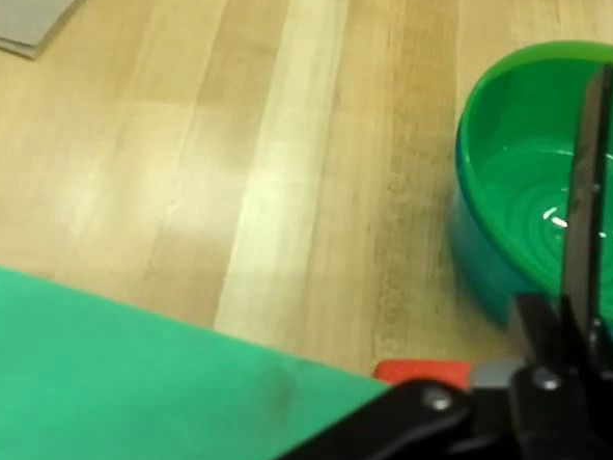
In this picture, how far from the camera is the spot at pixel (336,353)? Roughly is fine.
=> 27 centimeters.
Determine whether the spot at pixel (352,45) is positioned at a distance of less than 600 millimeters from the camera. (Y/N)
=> Y.
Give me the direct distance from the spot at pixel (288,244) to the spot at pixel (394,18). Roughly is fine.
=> 14 centimeters.
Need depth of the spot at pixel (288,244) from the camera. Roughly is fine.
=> 29 centimeters.
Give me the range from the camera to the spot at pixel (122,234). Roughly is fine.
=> 29 centimeters.
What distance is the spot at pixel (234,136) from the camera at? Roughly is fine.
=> 32 centimeters.
